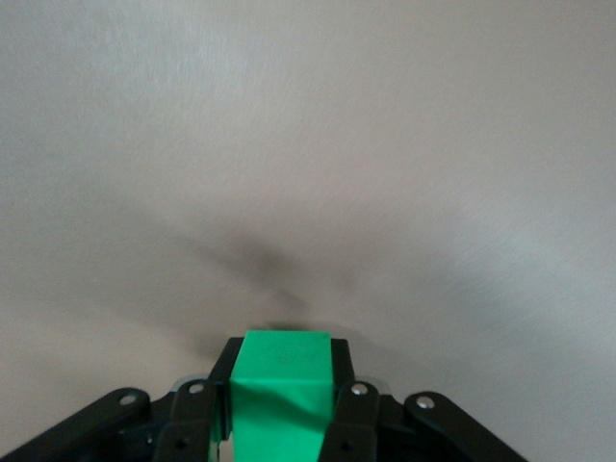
Where along the depth axis is the point at (x=452, y=302), counting from the camera (inches)? 6.4
What is the distance between the camera and the point at (x=16, y=330) (inches)? 6.5
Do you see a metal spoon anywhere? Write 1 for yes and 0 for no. 0
Is the green cube farther from the camera than the point at (x=157, y=152), or is it the other way around? point at (x=157, y=152)
